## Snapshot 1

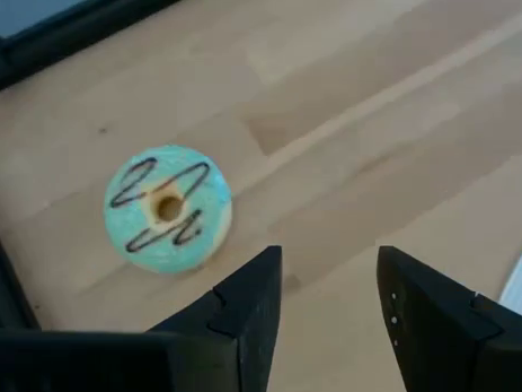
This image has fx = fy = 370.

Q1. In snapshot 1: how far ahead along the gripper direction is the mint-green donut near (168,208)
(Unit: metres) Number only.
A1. 0.117

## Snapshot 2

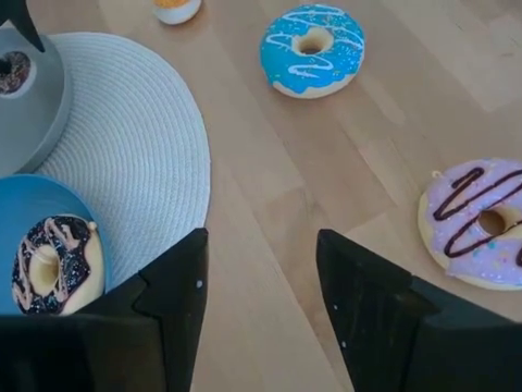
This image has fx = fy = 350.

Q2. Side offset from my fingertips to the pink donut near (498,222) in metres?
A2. 0.156 right

